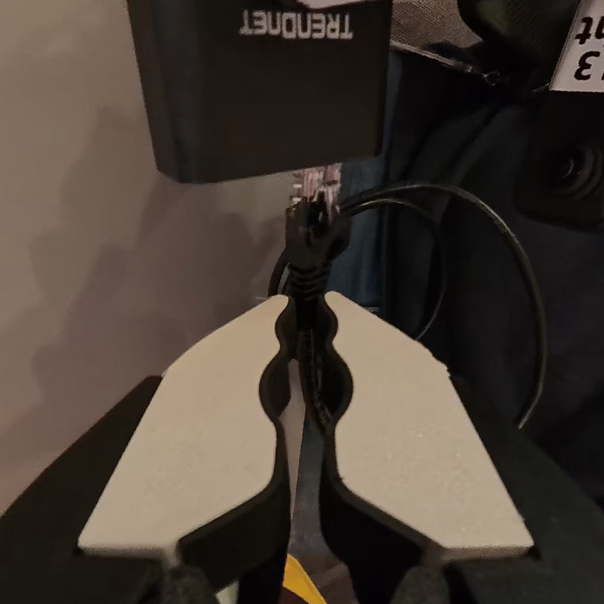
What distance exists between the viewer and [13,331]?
21.2 cm

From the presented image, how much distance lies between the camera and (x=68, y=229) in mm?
221

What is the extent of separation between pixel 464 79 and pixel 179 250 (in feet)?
0.91

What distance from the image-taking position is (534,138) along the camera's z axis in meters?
0.18

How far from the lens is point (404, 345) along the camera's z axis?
101 mm

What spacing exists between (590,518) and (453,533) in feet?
0.07

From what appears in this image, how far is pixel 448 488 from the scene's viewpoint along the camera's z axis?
0.224 feet

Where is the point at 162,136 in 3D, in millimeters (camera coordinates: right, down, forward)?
(-25, -30, 86)

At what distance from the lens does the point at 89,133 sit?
8.69 inches

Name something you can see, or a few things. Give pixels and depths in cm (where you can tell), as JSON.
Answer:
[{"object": "black switch", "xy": [253, 69], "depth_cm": 8.5}, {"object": "black ethernet cord", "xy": [309, 262]}]

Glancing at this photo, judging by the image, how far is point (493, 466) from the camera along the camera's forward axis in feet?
0.23

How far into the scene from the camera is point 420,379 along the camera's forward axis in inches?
3.61

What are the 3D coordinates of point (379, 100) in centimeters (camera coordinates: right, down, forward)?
(1.7, -4.4, 10.5)
